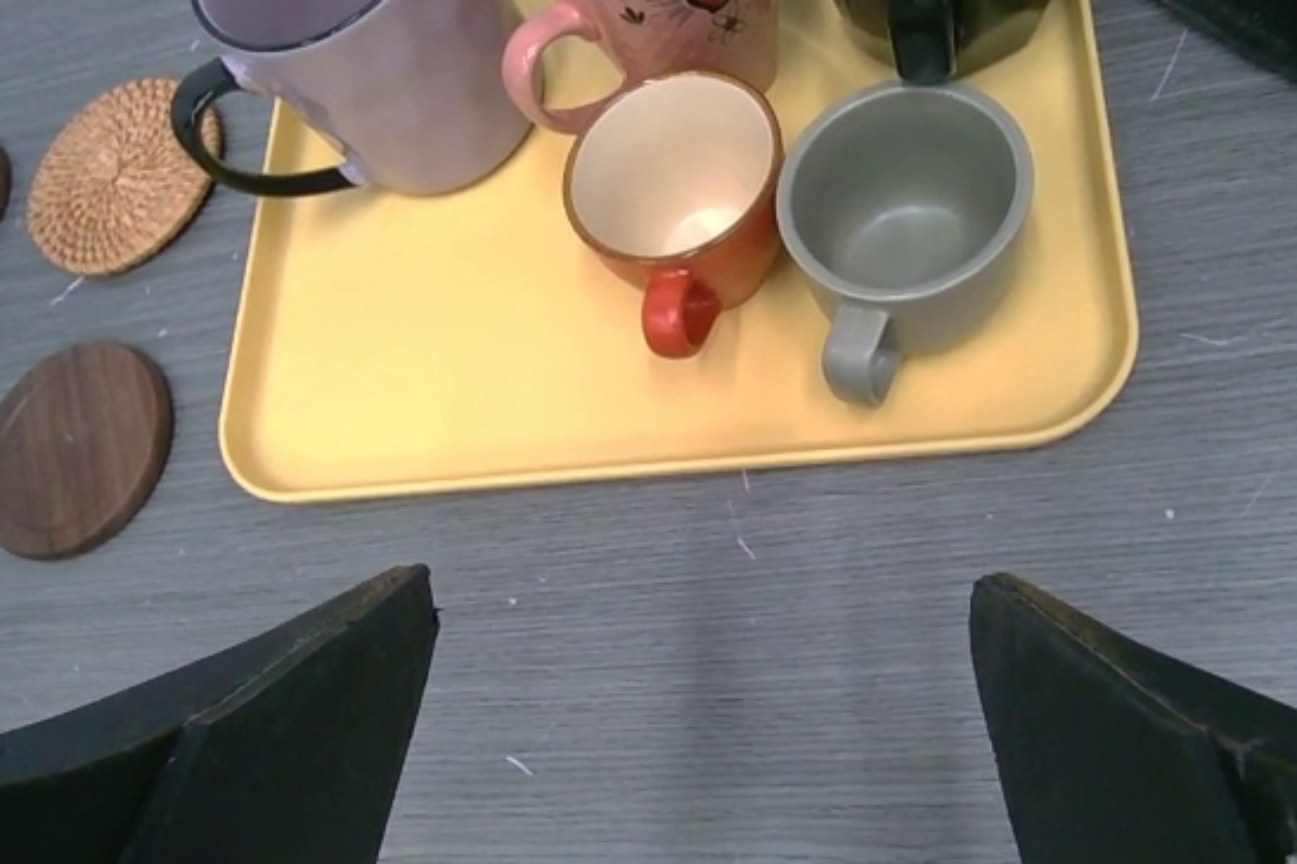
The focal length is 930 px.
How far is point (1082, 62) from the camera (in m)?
0.29
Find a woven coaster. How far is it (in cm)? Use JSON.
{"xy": [117, 190], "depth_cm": 39.7}
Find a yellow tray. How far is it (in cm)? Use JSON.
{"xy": [436, 344], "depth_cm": 33.2}
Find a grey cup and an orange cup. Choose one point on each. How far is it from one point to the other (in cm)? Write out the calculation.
Grey cup: at (905, 195), depth ≈ 28.3 cm
Orange cup: at (668, 190), depth ≈ 29.6 cm
Offset across the image ≈ 7.3 cm
Depth offset = 29.6 − 28.3 = 1.3 cm
Straight-line distance = √(offset across the image² + depth offset²) = √(7.3² + 1.3²) = 7.4 cm
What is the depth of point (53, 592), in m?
0.35
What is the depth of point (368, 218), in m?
0.36
